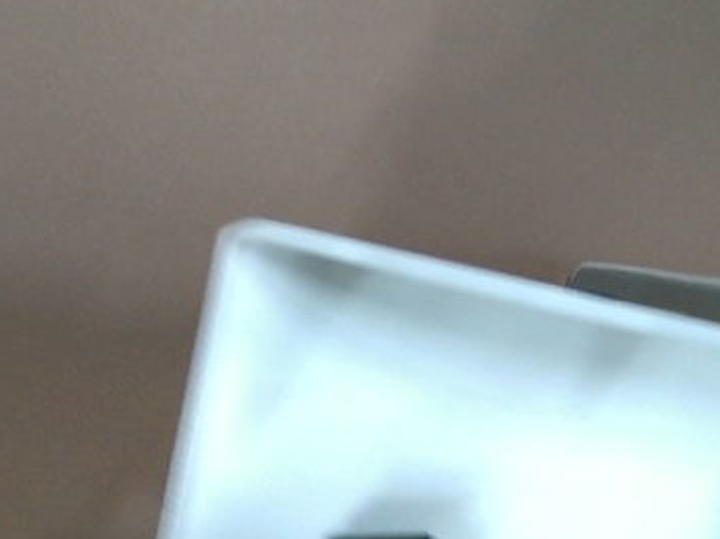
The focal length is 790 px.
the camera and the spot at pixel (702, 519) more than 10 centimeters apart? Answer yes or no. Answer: Yes.
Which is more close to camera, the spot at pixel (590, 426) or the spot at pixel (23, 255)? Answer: The spot at pixel (590, 426).
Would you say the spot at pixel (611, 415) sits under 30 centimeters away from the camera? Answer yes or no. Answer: Yes.
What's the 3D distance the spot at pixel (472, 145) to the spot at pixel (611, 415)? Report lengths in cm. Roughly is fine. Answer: 17 centimeters.
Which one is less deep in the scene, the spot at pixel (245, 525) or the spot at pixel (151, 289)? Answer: The spot at pixel (245, 525).
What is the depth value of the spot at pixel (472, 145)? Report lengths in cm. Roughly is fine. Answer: 37 centimeters.
